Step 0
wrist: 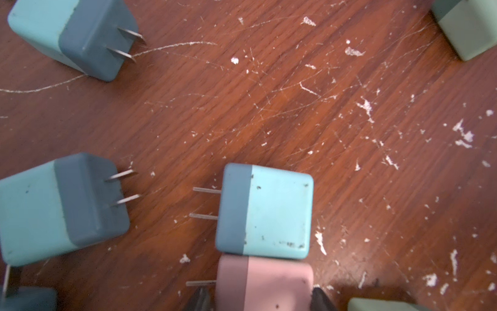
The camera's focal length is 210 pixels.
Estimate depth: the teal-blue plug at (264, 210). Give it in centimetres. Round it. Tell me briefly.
It's about 10 centimeters away.
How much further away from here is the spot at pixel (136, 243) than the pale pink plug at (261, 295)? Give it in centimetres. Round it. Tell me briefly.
I'd say 4 centimeters.
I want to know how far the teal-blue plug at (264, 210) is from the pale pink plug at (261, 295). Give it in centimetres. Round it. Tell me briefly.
It's about 3 centimeters.
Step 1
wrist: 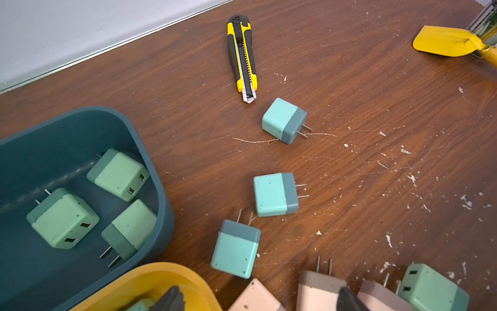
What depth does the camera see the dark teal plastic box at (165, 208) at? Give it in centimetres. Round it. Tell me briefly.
Looks like 18 centimeters.
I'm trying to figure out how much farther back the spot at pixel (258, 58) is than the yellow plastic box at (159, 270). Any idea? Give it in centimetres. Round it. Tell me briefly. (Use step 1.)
The spot at pixel (258, 58) is farther by 20 centimeters.
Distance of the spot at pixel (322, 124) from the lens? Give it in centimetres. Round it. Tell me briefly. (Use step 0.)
13 centimeters, roughly.
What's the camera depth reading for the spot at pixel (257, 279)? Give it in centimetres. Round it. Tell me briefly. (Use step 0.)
Around 8 centimeters.
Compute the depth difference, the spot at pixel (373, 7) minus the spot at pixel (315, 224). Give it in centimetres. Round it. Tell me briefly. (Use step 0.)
The spot at pixel (373, 7) sits 3 centimeters further back.
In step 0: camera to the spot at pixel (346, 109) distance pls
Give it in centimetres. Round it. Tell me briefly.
The spot at pixel (346, 109) sits about 14 centimeters away.
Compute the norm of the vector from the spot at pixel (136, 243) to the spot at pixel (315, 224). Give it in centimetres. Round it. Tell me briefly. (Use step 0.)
Somewhere around 10 centimeters.
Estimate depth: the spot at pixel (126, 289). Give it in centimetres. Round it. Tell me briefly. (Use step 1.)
I'd say 16 centimeters.
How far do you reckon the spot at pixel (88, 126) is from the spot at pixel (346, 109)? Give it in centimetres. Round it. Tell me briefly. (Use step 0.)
The distance is about 16 centimeters.
